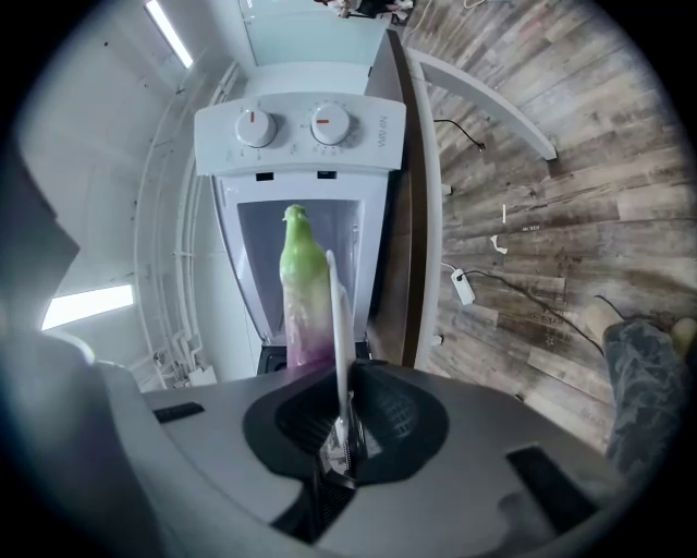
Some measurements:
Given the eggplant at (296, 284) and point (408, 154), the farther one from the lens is point (408, 154).
